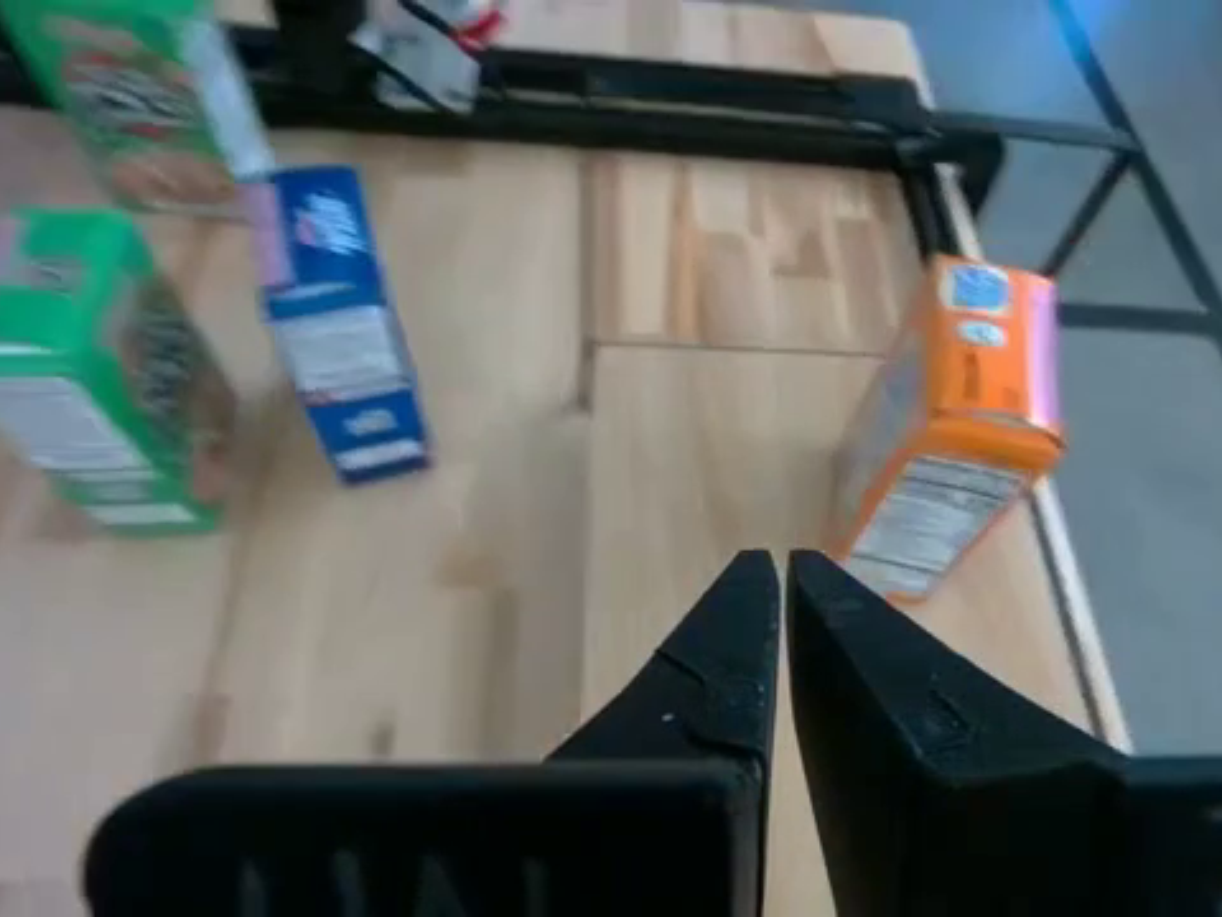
Is the breadth of the blue box located at (334, 327) smaller than 8 cm?
a: Yes
b: No
Answer: a
Between the blue box located at (334, 327) and the green box located at (131, 59), which is at greater depth?
a: the green box
b: the blue box
Answer: a
The blue box located at (334, 327) — how long is it?
a: 13.3 cm
b: 23.1 cm
Answer: a
What's the spatial distance between the blue box located at (334, 327) and the green box located at (131, 59)?
a: 33.2 cm
b: 20.8 cm
c: 53.0 cm
d: 13.0 cm
Answer: b
